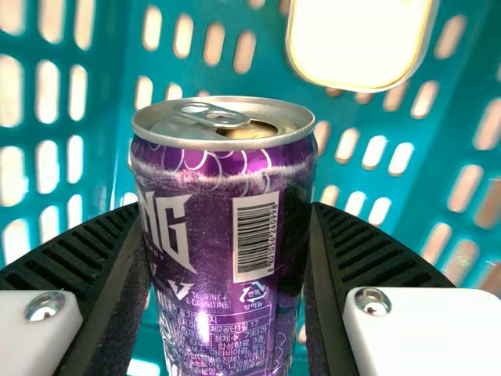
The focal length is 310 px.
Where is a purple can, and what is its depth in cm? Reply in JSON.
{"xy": [215, 204], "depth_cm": 7.9}
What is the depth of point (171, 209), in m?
0.083
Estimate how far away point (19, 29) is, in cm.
10.6
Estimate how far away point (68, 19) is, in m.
0.124
